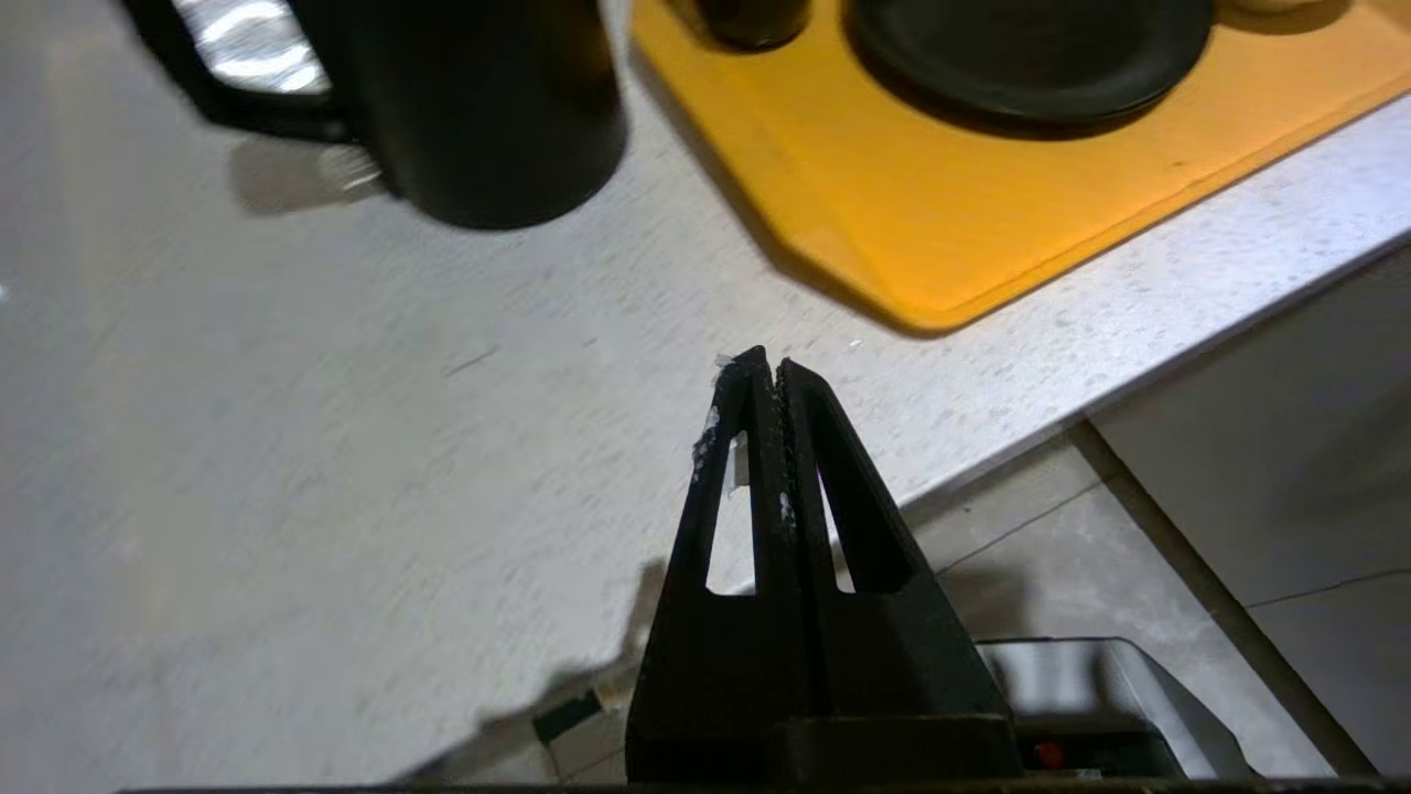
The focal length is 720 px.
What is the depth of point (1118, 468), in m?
1.228
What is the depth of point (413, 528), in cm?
31.0
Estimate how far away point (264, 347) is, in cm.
35.3
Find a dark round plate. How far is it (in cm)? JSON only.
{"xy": [1036, 62], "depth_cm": 40.8}
